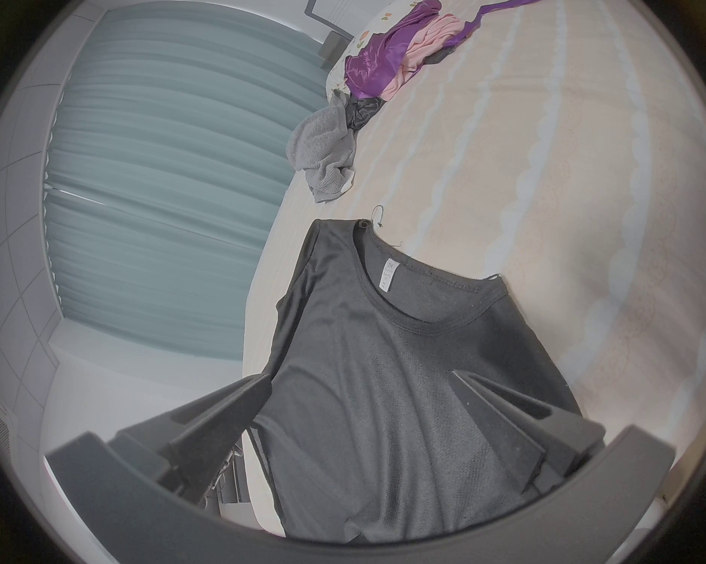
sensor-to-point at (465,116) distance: 0.149 m
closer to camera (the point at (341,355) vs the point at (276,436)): the point at (341,355)
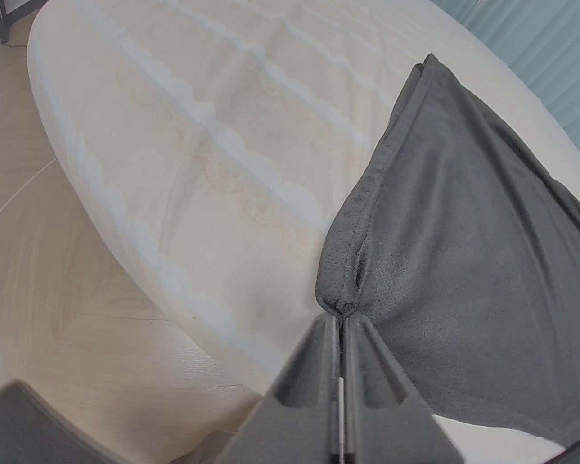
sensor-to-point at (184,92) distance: 0.139 m
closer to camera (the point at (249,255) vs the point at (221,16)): the point at (249,255)
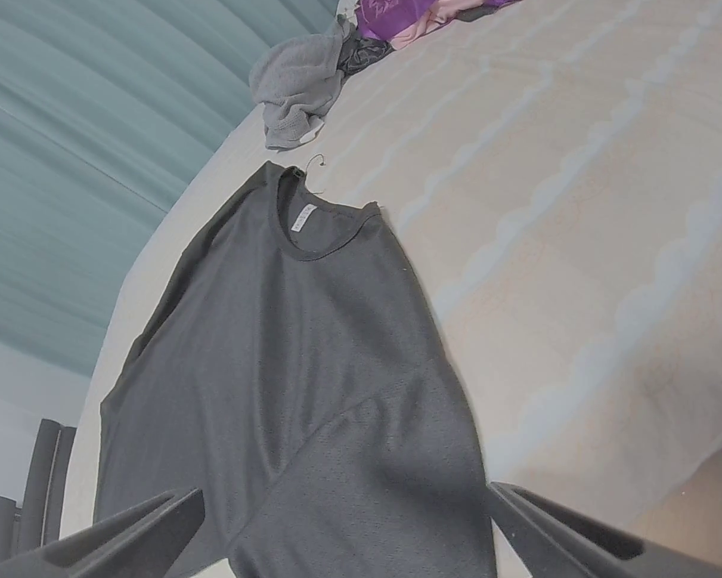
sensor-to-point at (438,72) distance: 0.312 m
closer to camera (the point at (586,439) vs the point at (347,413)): the point at (586,439)
